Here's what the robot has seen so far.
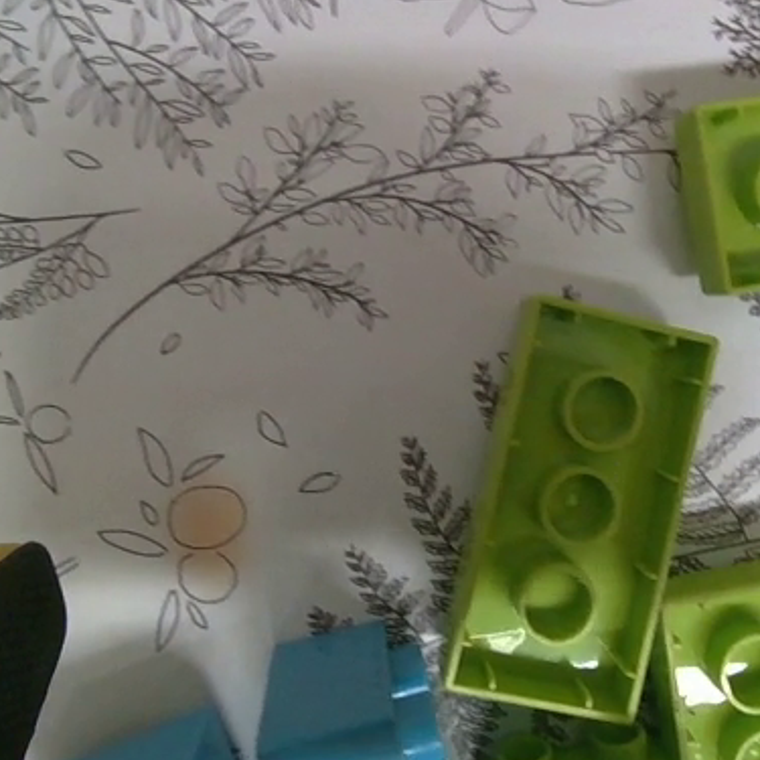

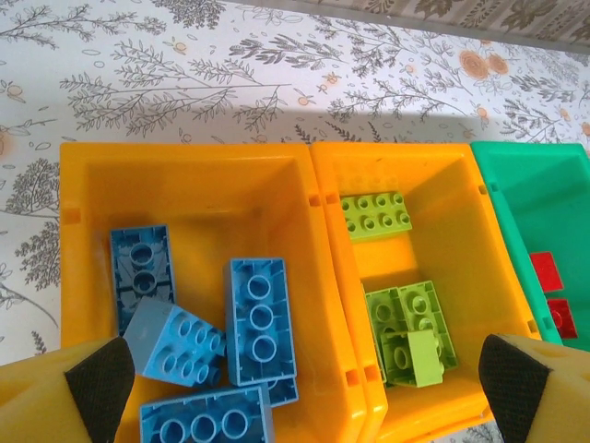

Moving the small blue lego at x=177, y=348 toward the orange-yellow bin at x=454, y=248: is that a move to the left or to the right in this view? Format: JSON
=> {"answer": "right"}
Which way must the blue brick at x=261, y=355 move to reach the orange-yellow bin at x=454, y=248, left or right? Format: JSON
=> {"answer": "right"}
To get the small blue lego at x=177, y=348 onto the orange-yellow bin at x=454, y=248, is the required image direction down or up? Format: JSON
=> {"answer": "up"}
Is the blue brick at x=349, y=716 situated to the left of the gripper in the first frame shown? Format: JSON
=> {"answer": true}
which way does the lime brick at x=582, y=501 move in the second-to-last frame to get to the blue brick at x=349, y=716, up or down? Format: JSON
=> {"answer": "down"}
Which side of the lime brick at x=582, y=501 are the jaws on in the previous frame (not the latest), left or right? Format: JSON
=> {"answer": "left"}
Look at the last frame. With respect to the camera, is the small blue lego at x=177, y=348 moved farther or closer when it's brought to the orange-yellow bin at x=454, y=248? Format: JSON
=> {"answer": "farther"}
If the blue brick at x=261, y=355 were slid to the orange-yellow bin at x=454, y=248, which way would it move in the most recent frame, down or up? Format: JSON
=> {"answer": "up"}
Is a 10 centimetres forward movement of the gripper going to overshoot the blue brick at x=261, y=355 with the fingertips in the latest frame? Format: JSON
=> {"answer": true}
